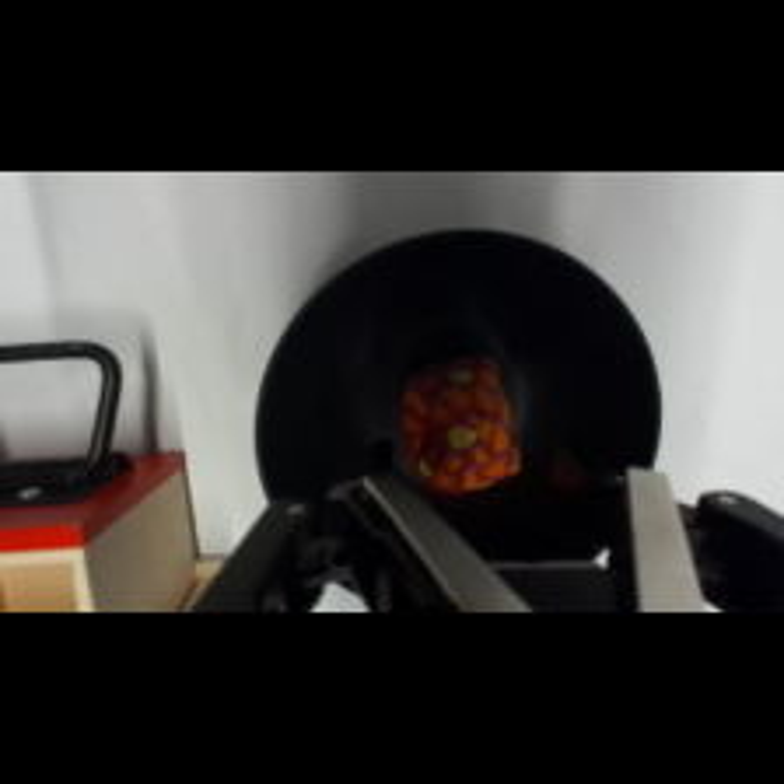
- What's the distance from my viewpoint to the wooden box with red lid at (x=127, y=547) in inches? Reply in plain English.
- The camera sees the wooden box with red lid at (x=127, y=547) at a depth of 7.2 inches.
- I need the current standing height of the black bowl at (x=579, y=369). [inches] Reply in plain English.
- The black bowl at (x=579, y=369) rises 2.3 inches from the table.
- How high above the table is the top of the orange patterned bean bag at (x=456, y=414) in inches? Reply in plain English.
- The top of the orange patterned bean bag at (x=456, y=414) is 1.3 inches above the table.
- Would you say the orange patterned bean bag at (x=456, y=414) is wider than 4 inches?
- No
